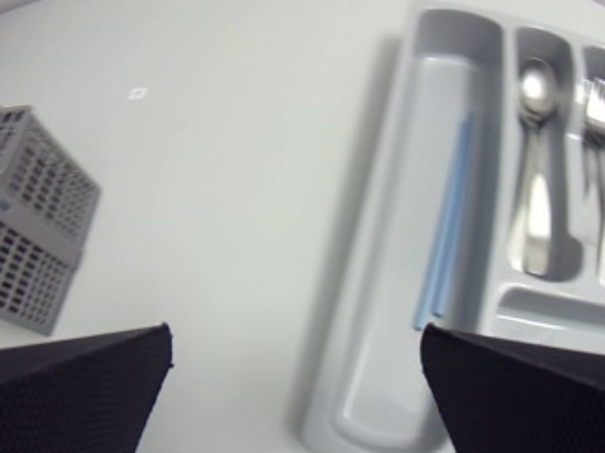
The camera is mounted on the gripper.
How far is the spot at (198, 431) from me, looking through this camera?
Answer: 255 mm
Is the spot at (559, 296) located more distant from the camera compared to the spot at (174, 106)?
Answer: nope
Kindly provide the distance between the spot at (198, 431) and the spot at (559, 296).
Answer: 247 mm
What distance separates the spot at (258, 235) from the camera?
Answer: 311 mm
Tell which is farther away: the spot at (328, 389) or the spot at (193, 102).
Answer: the spot at (193, 102)
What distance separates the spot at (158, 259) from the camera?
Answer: 315 mm
